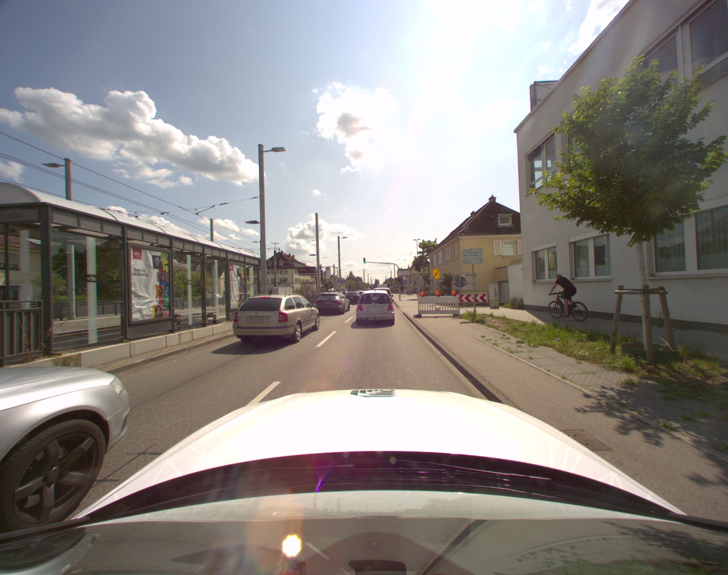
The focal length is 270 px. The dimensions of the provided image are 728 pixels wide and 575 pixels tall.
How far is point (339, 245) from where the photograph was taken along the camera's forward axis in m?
37.1

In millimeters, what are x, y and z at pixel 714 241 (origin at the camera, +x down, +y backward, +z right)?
(-1125, -7019, 8897)

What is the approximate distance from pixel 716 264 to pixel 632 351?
16.4 feet

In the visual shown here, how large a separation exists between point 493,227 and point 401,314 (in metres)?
13.7

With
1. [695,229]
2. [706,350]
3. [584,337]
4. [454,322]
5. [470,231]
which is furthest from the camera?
[470,231]

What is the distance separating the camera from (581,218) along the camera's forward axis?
514cm

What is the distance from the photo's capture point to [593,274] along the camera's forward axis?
10544 mm

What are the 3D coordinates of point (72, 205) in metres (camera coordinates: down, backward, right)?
(-1.58, -5.43, -5.93)

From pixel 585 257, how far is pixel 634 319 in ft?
11.1

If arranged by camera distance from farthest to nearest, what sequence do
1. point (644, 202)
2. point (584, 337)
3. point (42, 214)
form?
point (584, 337) > point (42, 214) > point (644, 202)

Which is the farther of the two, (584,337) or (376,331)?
(376,331)

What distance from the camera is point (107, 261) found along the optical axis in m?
28.7

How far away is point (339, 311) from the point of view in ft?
56.8

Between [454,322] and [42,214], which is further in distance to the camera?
[454,322]

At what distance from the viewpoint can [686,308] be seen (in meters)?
7.36

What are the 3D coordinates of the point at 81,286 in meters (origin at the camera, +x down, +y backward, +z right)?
(0.06, -27.95, -29.57)

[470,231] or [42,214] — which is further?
[470,231]

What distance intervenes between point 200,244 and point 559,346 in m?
10.3

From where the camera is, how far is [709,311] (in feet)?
22.5

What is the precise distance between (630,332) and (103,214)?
12942 millimetres

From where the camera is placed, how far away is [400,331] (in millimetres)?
10244

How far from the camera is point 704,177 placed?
13.2 ft

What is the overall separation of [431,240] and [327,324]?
32.7 m
